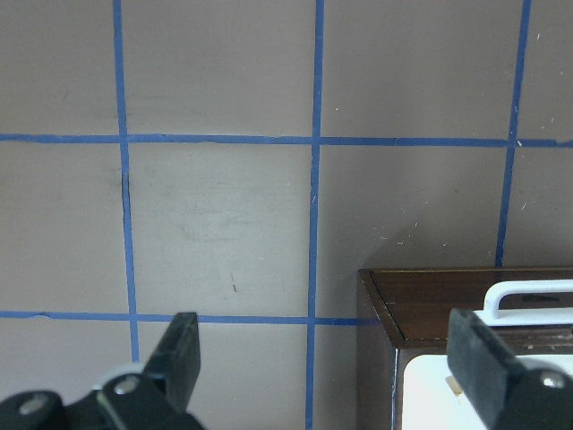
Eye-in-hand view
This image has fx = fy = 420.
Question: Would you say the handle is left or right of the gripper? Tell me briefly.
Answer: Right for the handle.

Question: Estimate depth: the handle. Roughly is fine. Tell me briefly.
Answer: The handle sits about 392 millimeters away.

